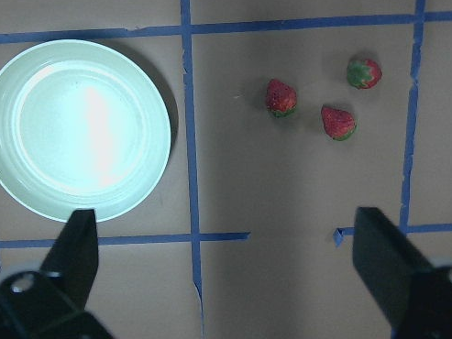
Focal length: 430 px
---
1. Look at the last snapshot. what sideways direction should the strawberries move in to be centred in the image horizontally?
Left.
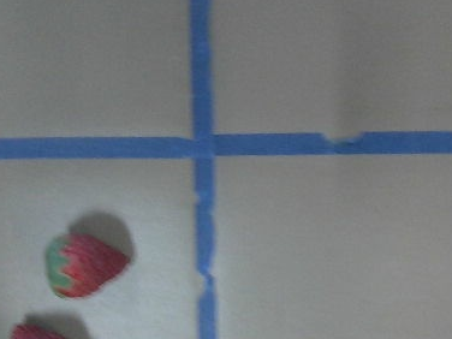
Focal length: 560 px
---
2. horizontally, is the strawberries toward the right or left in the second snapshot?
Left.
